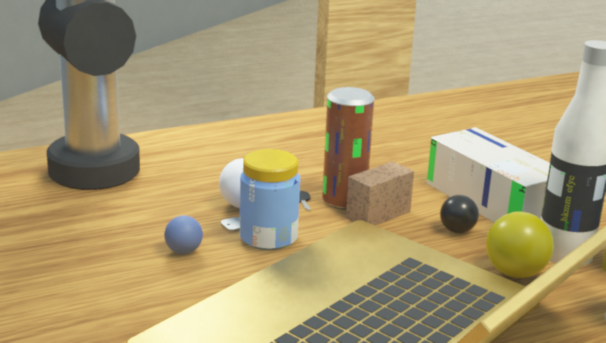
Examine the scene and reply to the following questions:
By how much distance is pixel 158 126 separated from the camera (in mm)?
3484

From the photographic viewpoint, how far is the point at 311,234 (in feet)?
3.327

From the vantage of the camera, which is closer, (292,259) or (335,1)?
(292,259)

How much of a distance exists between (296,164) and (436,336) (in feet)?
0.788

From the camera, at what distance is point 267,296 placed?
2.856ft

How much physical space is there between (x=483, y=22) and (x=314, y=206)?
4.230 metres

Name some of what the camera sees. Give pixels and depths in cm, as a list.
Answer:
- ball [459, 214]: 100.6 cm

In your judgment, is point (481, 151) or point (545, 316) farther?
point (481, 151)

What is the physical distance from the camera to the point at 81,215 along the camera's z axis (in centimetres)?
103.5

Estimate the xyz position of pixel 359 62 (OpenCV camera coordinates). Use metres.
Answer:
(0.133, -0.258, 2.192)

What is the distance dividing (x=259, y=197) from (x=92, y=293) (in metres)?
0.190

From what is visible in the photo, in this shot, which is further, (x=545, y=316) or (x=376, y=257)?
(x=376, y=257)

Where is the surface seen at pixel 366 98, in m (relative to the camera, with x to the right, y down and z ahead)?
(0.070, -0.081, 1.028)

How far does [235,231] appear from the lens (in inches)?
39.91

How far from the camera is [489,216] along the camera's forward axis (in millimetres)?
1062

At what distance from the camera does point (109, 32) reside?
40.82 inches

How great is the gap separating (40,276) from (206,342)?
212 mm

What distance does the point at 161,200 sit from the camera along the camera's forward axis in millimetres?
1078
